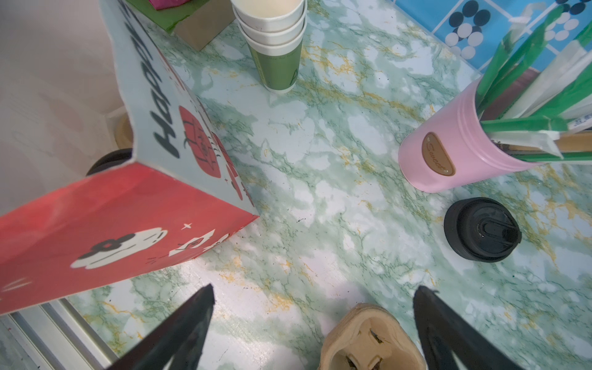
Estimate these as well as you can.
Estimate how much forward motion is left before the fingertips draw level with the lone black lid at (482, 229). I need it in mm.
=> The lone black lid at (482, 229) is 181 millimeters ahead.
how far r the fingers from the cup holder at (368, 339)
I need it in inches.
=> 9.5 inches in a straight line.
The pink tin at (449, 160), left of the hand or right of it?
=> I'm going with right.
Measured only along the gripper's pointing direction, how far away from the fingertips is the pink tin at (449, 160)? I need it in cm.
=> Approx. 17.5 centimeters.
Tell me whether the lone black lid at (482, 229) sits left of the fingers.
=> No
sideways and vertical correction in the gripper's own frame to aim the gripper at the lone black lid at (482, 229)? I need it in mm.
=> To line the gripper up with the lone black lid at (482, 229) in its own frame, it should move 254 millimeters right and 107 millimeters down.
